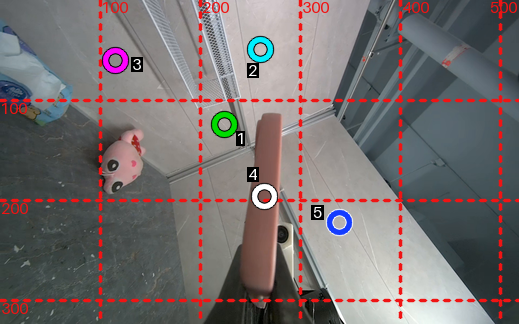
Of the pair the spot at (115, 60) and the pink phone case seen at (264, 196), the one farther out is the spot at (115, 60).
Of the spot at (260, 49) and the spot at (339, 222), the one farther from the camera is the spot at (339, 222).
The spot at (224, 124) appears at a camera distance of 78.7 cm.
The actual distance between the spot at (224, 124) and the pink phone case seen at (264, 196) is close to 74.5 cm.
